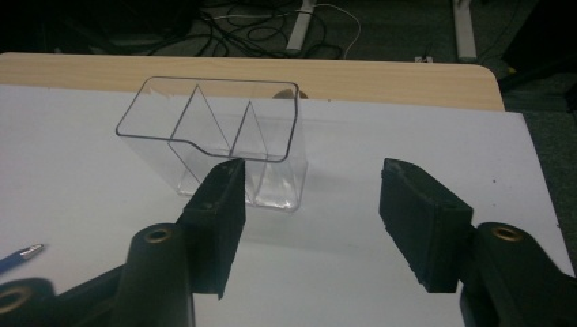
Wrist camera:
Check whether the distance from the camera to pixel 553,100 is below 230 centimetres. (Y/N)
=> Y
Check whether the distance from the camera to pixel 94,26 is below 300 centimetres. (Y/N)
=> Y
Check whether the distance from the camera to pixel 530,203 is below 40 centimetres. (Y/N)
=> Y
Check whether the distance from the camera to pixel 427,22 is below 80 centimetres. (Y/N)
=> N
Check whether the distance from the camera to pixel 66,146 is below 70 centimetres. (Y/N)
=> Y
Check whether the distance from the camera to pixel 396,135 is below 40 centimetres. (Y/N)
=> Y
